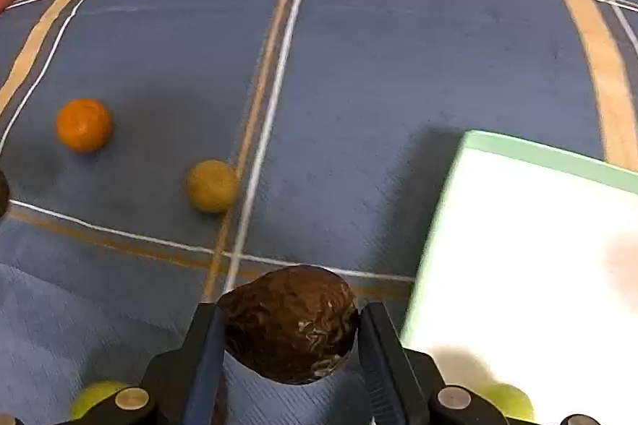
From the lens, the orange at (85, 121) is about 24 cm away.
From the small yellow round fruit at (210, 183) to the orange at (85, 121) it is 9 cm.
From where the picture was taken, the small yellow round fruit at (210, 183) is about 21 cm away.
